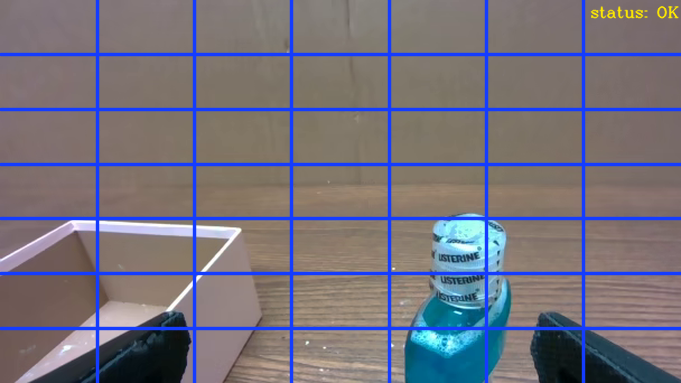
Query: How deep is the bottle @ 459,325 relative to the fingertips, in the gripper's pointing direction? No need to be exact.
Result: 48 millimeters
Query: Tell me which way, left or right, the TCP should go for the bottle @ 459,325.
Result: right
